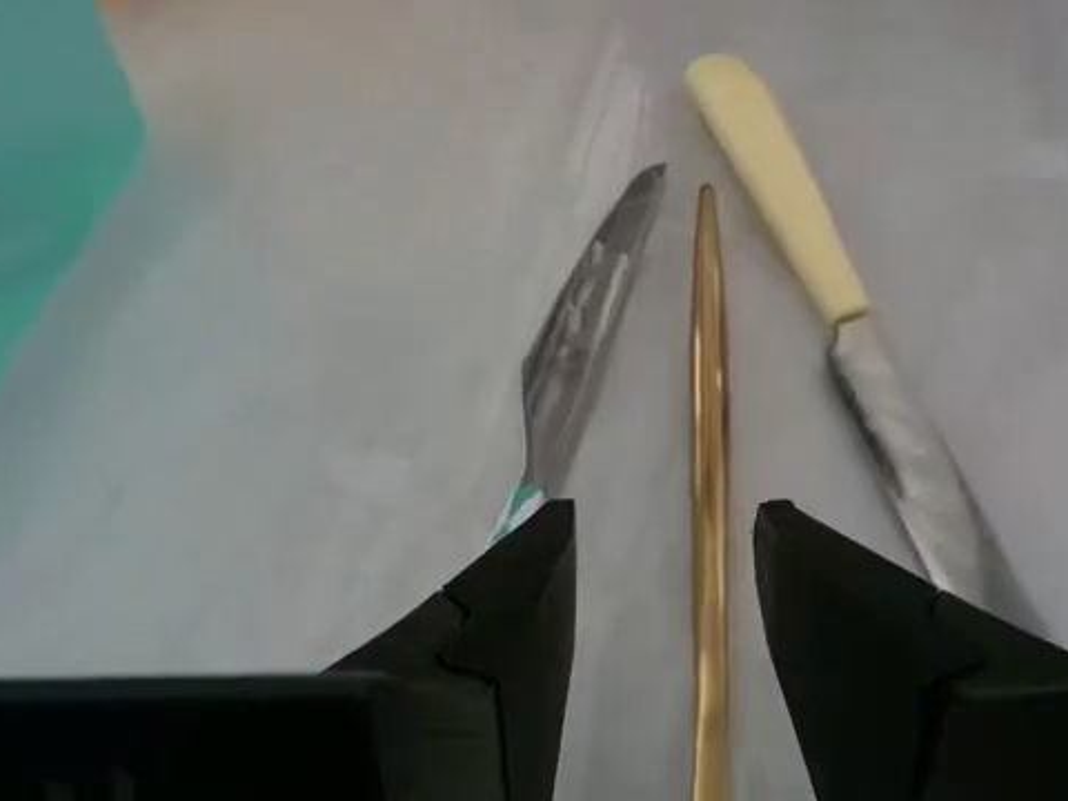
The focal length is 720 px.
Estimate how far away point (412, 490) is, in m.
0.151
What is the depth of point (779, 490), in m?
0.149
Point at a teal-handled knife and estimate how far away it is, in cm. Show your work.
Location: (588, 334)
Endpoints: (537, 339), (602, 362)
Apparent size = sqrt((602 - 537)**2 + (362 - 339)**2) = 69 px
Physical size ~ 1.7 cm
Distance = focal length * physical size / apparent size = 720 * 1.7 / 69 = 17.7 cm
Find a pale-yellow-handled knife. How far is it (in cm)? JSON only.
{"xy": [777, 183], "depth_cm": 19.2}
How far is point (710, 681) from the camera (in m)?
0.127
